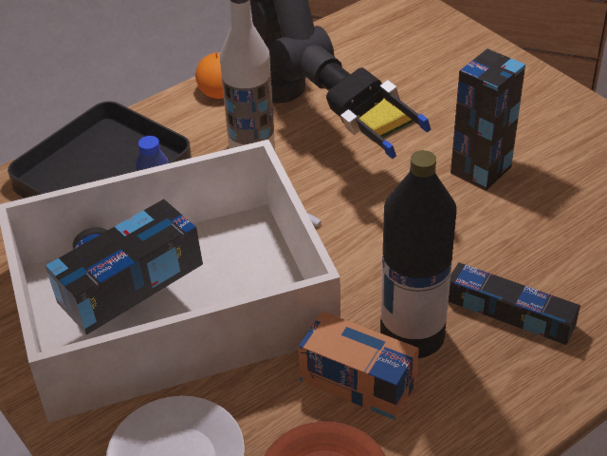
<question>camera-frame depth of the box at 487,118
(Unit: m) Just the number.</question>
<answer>1.57</answer>
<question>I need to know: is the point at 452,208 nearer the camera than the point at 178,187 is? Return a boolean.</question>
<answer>True</answer>
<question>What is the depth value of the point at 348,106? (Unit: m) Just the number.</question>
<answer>1.57</answer>
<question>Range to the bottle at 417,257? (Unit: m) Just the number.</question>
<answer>1.29</answer>
